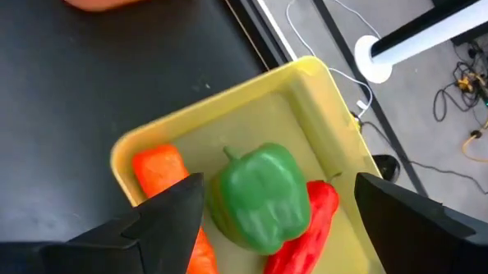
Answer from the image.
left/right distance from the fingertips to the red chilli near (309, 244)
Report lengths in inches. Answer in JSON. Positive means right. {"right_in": 1.3}
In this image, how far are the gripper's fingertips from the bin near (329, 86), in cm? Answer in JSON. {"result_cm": 15.5}
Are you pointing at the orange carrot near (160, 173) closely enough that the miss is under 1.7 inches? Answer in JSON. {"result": false}
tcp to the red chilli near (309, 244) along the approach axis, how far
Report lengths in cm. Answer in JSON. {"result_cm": 9.6}
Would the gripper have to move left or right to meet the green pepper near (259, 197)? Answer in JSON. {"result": "left"}
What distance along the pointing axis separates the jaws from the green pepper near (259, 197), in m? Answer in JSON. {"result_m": 0.067}
